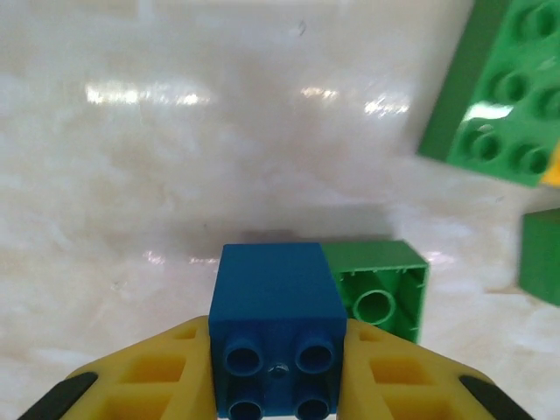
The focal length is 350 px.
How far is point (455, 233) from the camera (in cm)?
12.8
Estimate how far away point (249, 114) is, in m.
0.110
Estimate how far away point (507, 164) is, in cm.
10.2
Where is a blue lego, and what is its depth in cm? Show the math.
Location: (276, 319)
Opposite edges: (209, 331), (345, 331)
Size in pixels = 345 - 209 = 136 px
Physical size ≈ 3.1 cm
Distance = focal length · physical size / size in pixels = 350 · 3.1 / 136 = 8.0 cm
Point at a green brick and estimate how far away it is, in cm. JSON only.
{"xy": [494, 122], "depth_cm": 9.7}
